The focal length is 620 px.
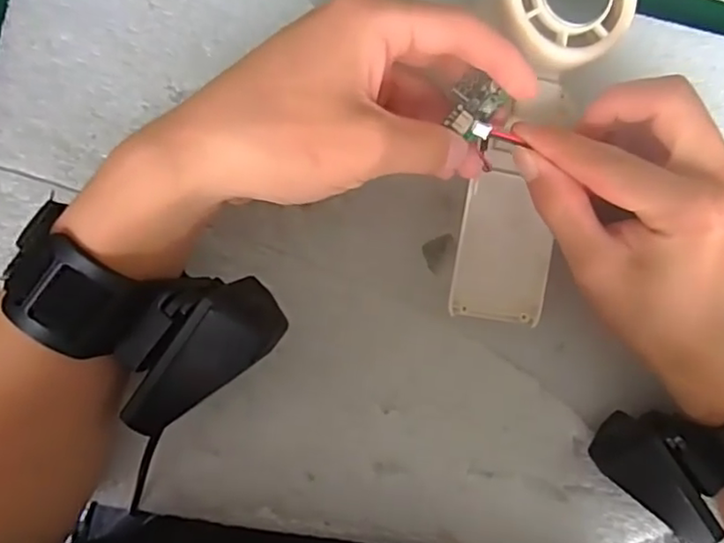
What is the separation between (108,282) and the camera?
0.213m

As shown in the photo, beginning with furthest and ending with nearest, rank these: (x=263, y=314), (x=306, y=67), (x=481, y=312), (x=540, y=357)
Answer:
1. (x=540, y=357)
2. (x=481, y=312)
3. (x=263, y=314)
4. (x=306, y=67)

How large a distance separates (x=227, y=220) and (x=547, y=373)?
171 millimetres

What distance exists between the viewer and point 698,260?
221 millimetres

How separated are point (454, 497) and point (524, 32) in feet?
0.695

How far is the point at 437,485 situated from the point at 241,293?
13.7 cm

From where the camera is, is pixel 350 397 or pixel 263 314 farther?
pixel 350 397

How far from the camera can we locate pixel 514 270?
0.277m

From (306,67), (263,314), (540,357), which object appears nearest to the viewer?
(306,67)

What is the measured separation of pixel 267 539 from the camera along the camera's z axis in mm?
297

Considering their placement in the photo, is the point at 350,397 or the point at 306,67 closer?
the point at 306,67

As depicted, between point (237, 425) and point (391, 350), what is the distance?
79 millimetres

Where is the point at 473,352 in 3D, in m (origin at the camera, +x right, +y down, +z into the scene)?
(0.055, 0.040, 0.302)

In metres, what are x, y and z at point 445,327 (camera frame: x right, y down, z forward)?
(0.041, 0.027, 0.302)

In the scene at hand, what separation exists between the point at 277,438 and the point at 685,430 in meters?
0.188

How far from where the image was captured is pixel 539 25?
0.792 ft

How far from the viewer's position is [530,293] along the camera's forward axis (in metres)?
0.277

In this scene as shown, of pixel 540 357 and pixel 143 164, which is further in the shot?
pixel 540 357

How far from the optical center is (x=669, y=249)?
0.726 ft

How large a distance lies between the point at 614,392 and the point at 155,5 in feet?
0.933

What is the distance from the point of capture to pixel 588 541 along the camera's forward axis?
309mm

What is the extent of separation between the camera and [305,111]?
7.92 inches

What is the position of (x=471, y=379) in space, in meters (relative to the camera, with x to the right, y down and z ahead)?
(0.054, 0.053, 0.301)
